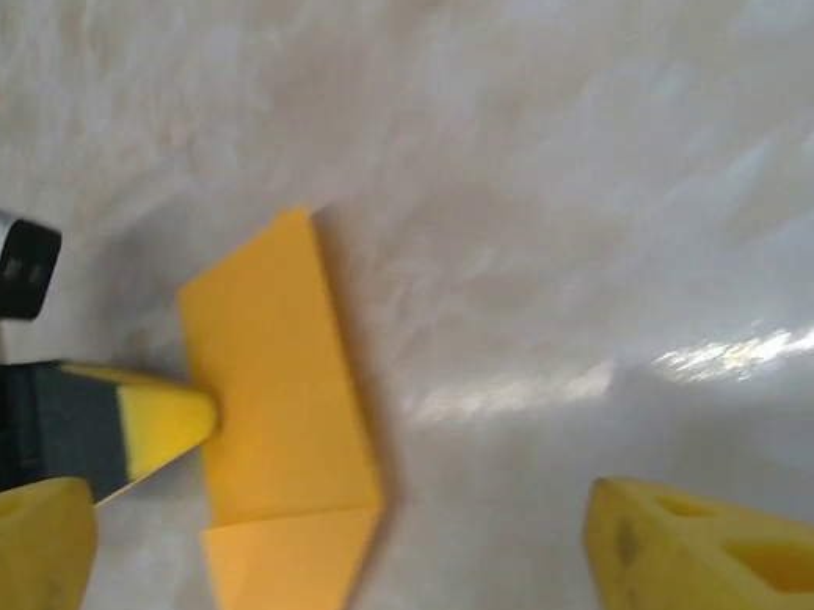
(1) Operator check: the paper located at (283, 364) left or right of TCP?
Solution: left
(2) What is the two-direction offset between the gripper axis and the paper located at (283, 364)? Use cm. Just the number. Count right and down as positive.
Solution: -2.0, 5.4
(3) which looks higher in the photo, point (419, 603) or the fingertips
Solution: the fingertips
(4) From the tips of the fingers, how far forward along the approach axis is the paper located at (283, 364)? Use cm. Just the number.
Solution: 11.9
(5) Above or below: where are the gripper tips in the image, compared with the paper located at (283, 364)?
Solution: below
